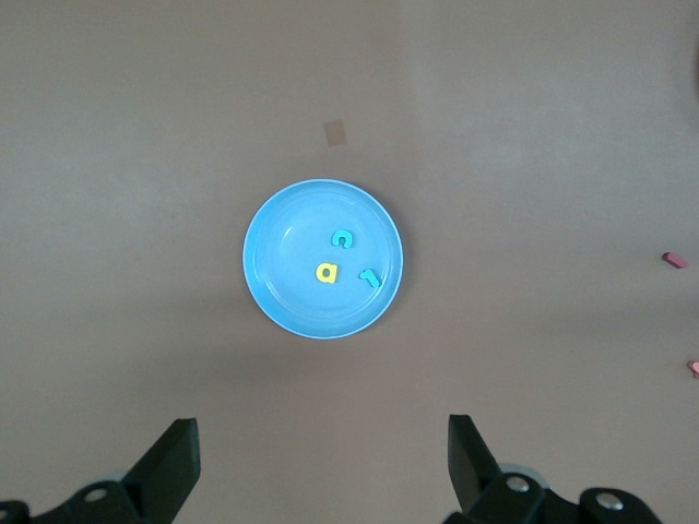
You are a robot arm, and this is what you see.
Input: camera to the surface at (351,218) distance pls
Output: The estimated depth of the surface at (351,218) from the camera is 53.1 cm.
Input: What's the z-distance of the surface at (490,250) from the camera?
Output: From where the picture was taken, the surface at (490,250) is about 53.0 cm away.
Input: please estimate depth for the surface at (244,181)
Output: The surface at (244,181) lies at roughly 53.6 cm from the camera.
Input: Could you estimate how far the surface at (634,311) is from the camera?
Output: Relative to the camera, the surface at (634,311) sits at a depth of 52.9 cm.
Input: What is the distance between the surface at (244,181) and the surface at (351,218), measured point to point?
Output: The actual distance between the surface at (244,181) and the surface at (351,218) is close to 14.4 cm.
